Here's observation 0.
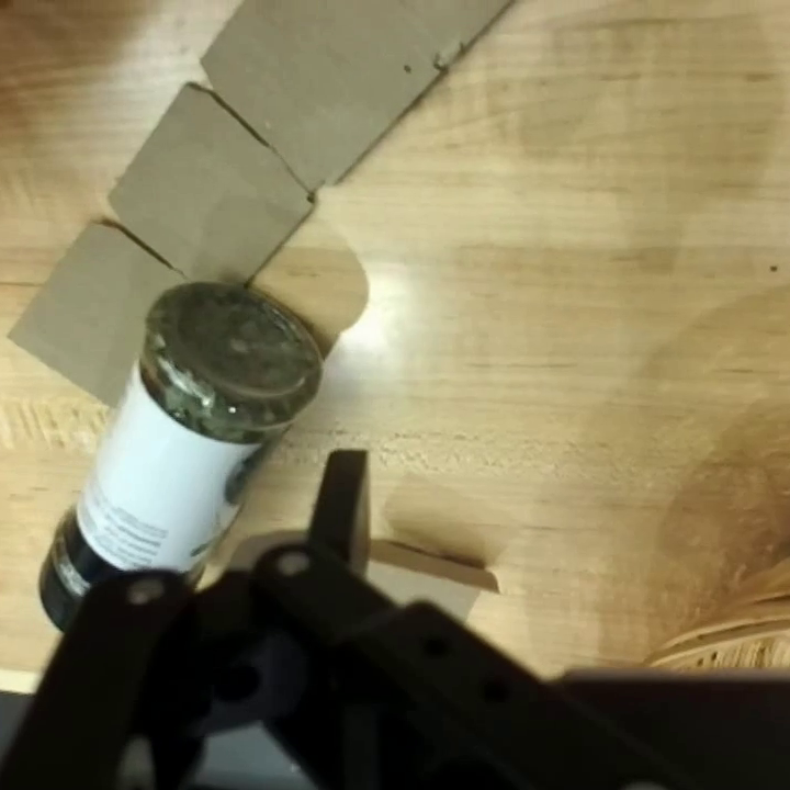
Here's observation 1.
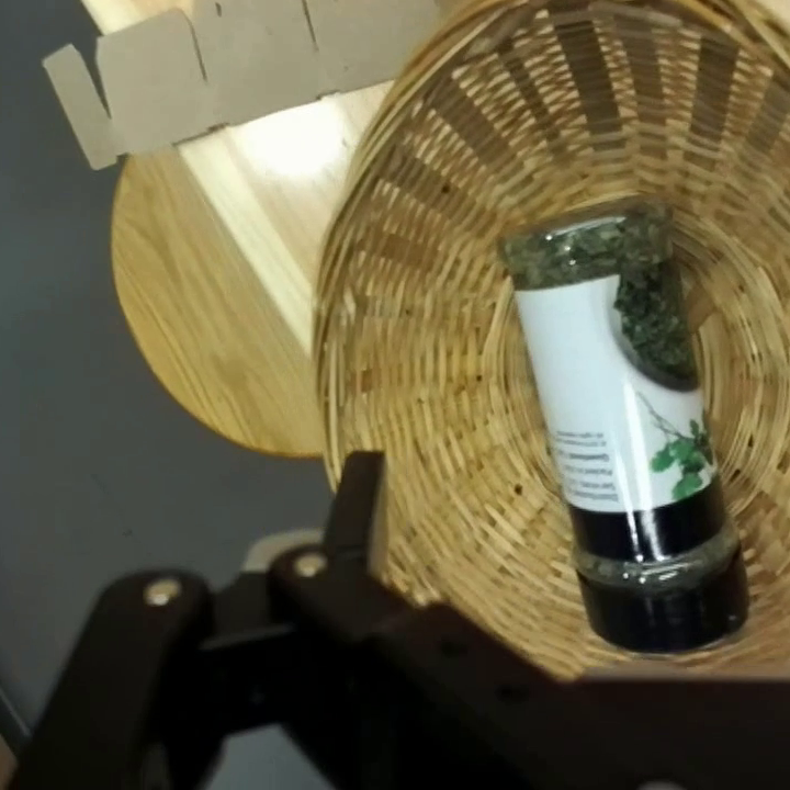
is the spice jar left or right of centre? right
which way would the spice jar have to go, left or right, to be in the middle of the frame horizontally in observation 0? right
